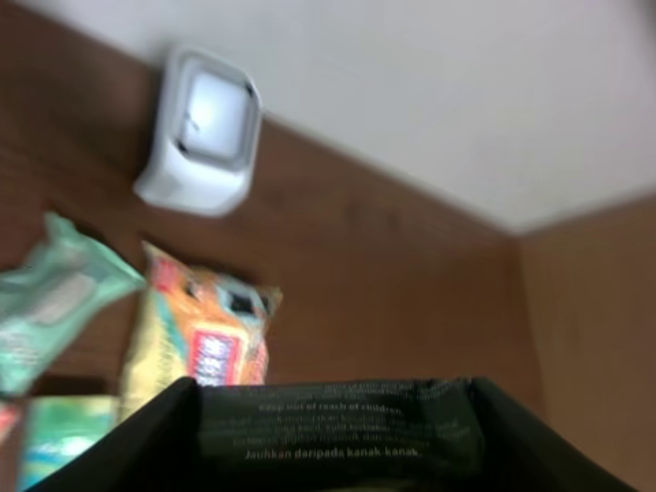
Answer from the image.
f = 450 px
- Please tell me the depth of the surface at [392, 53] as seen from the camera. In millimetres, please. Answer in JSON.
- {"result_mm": 451}
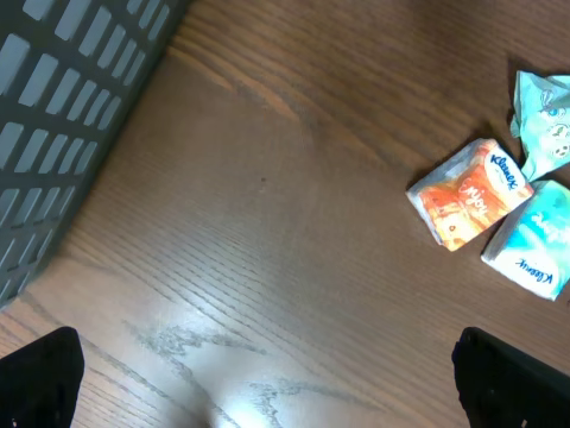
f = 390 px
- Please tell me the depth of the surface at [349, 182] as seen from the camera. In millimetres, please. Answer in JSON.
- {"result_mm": 314}
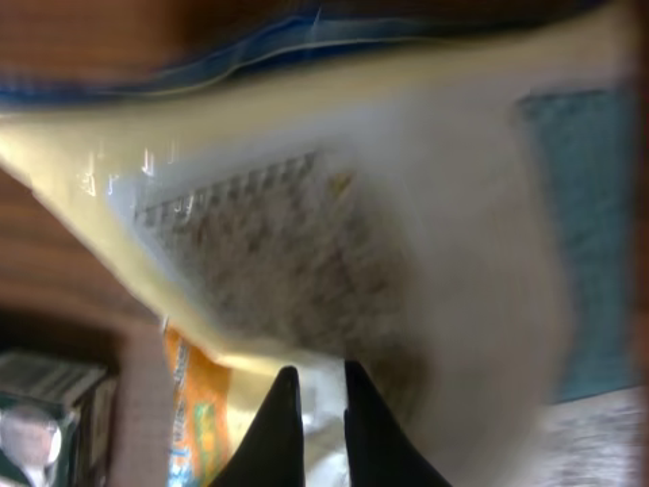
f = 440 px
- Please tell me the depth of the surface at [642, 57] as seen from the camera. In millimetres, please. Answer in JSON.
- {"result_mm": 114}
